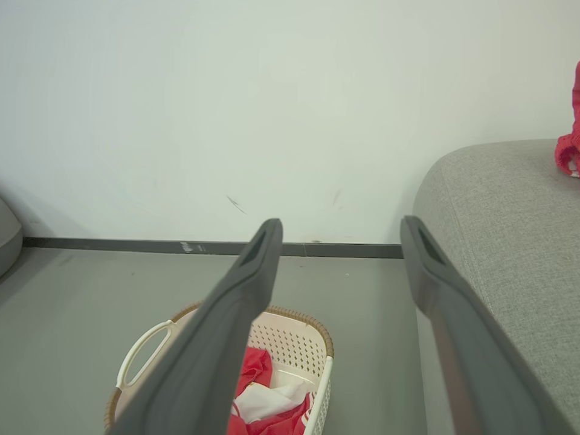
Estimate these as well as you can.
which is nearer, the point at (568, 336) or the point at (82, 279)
The point at (568, 336).
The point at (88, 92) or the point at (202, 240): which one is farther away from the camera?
The point at (202, 240).
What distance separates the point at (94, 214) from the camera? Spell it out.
Nine hundred twenty-one millimetres.
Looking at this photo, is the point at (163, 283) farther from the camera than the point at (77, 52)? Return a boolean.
True
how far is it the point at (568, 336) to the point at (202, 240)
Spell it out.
Eight hundred five millimetres.
